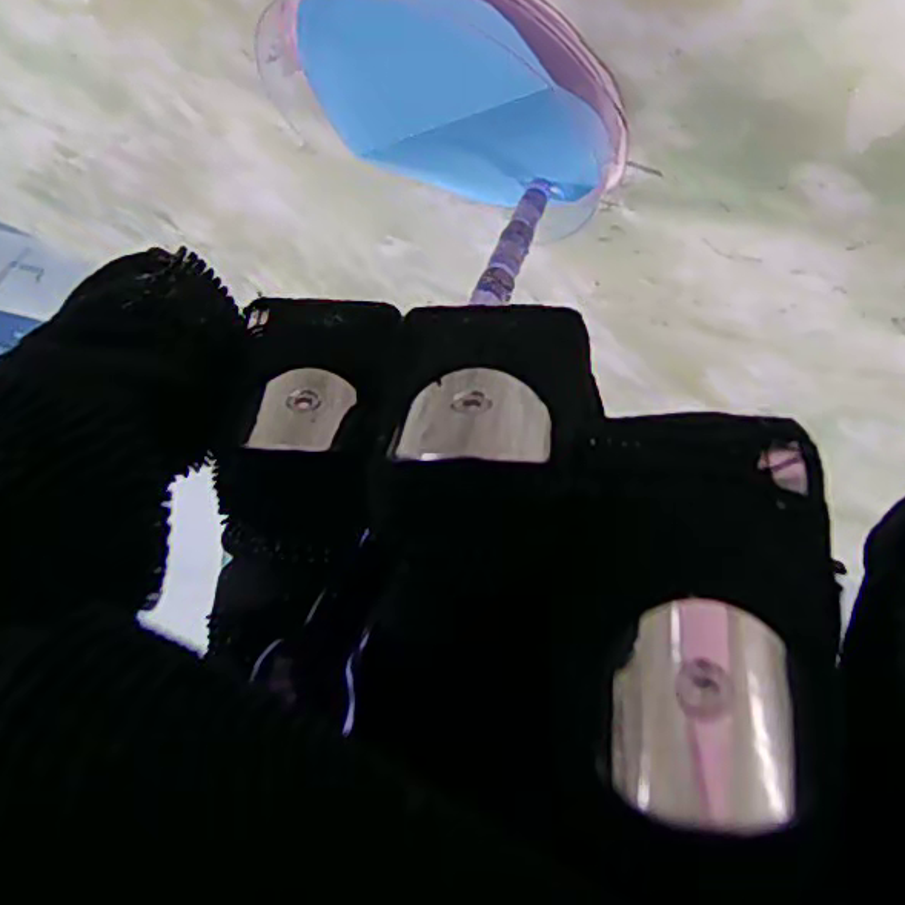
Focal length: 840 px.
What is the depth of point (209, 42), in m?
0.226
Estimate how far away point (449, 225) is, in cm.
26.4
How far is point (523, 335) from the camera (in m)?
0.087
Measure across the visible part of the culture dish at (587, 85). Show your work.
Actual size ~ 9.0 cm
Edge pixels: (271, 4), (627, 138)
Size in the image = sqrt((627 - 271)**2 + (138 - 4)**2) = 380 px
